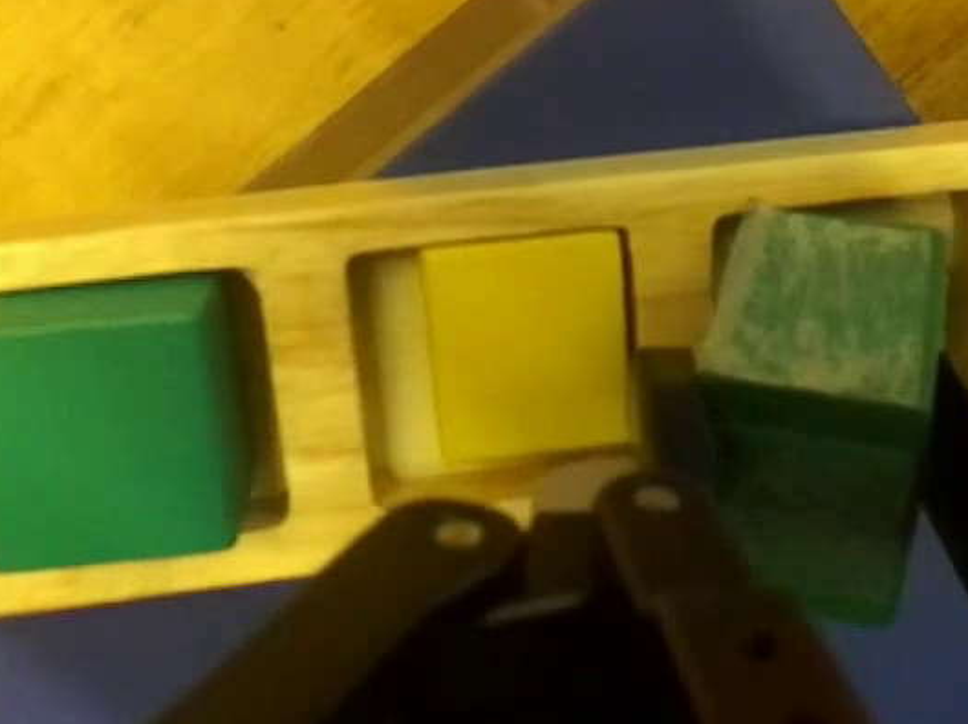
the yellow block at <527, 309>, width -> Best guess: 2.7 cm.
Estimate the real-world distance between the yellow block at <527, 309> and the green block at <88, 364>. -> About 5.4 cm apart.
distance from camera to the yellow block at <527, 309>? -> The yellow block at <527, 309> sits about 17.5 cm away.
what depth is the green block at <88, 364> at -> Estimated at 16.0 cm.
